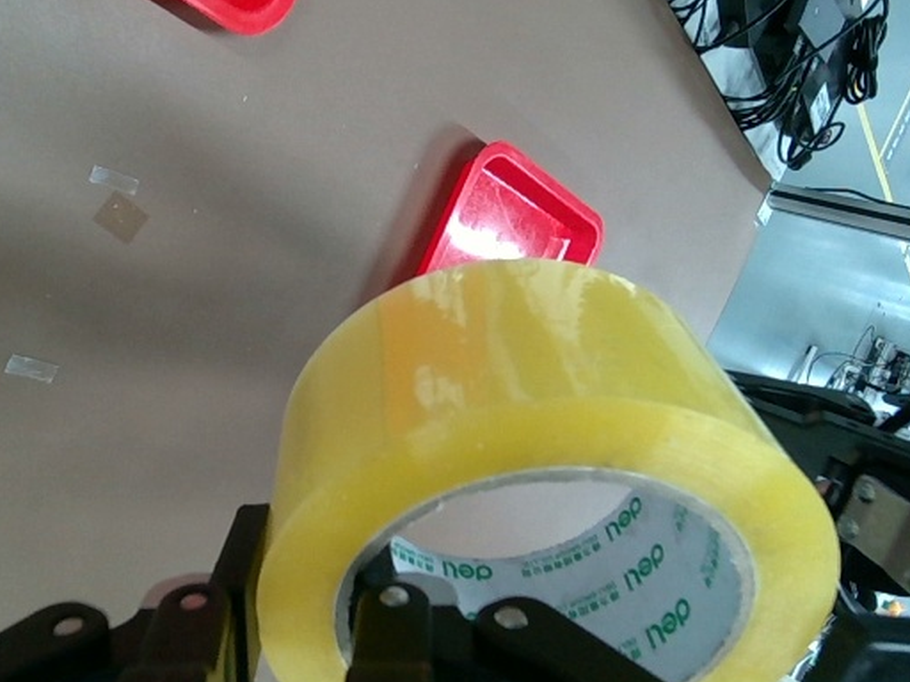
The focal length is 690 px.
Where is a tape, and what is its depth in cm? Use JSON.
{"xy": [514, 427], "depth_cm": 10.9}
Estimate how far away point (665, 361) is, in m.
0.12
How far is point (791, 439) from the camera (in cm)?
29.6
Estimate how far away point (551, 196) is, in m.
0.73
